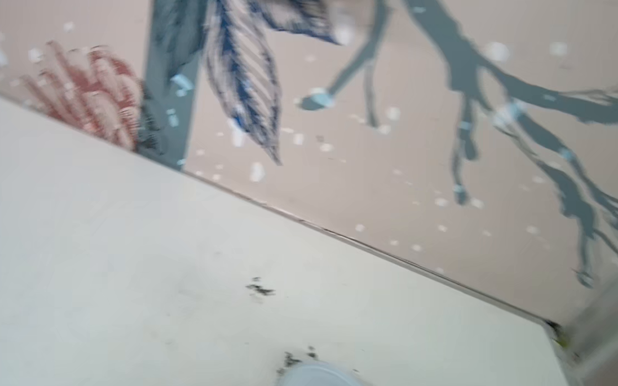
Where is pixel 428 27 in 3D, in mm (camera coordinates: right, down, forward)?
(122, -166, 452)

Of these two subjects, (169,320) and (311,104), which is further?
(311,104)

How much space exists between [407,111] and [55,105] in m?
0.531

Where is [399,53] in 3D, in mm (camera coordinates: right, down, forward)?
(96, -148, 466)

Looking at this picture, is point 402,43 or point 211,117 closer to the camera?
point 402,43

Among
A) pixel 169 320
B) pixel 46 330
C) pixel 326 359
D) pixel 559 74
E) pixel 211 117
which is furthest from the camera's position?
pixel 211 117

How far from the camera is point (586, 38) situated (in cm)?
43.9

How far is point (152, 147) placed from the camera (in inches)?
21.64

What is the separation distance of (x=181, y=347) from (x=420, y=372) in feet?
0.769

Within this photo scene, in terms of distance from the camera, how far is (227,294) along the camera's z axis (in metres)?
0.371

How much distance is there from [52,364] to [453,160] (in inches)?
18.62

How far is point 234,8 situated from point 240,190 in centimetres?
23.0

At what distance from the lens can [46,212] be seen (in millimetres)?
359

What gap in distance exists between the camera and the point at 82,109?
54.0 cm

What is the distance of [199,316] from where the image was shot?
0.336m

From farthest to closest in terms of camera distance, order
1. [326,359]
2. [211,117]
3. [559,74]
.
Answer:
[211,117]
[559,74]
[326,359]

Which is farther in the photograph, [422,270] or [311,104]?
[422,270]

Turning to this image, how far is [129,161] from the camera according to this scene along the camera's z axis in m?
0.491

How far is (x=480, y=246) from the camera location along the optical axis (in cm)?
54.2

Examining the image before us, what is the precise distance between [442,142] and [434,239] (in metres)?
0.126

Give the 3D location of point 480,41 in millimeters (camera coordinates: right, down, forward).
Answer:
(173, -148, 451)

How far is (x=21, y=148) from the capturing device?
0.424 metres

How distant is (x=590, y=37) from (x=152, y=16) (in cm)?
48.4
